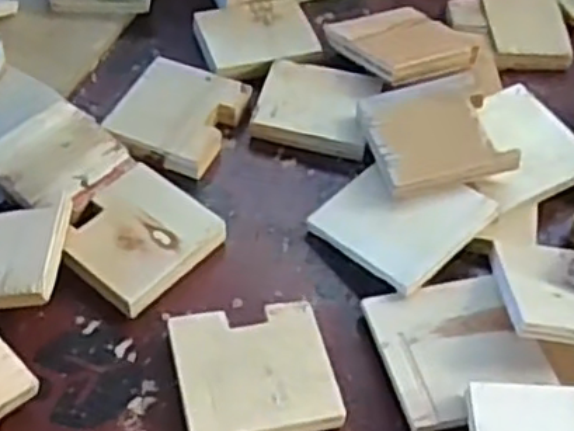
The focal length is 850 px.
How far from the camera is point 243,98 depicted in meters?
0.658

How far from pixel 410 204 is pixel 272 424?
184mm

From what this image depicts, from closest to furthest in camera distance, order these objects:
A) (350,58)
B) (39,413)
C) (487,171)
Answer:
1. (39,413)
2. (487,171)
3. (350,58)

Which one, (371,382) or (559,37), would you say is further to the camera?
(559,37)

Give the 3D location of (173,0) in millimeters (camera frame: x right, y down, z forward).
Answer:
(-101, -191, 752)

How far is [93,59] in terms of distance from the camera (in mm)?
700

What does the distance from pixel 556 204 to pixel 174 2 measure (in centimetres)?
36.2

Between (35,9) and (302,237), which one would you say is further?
(35,9)

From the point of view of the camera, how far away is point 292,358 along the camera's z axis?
515 millimetres

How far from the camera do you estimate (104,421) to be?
50.1 cm

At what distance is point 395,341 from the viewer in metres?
0.532

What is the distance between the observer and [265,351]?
0.518 m

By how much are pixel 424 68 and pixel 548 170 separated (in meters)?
0.120

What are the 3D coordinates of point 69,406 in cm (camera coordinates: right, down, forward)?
(-13.1, 11.6, 50.5)

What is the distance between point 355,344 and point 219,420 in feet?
0.351

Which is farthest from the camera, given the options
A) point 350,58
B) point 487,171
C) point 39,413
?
point 350,58

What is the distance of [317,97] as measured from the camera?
65.8cm

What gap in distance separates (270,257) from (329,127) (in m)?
0.114

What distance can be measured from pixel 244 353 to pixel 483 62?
1.051ft

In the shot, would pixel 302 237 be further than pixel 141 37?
No

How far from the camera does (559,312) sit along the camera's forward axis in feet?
1.699

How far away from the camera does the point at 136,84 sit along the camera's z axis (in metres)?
0.668

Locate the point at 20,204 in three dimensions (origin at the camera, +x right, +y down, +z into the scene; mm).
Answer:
(-184, -8, 575)
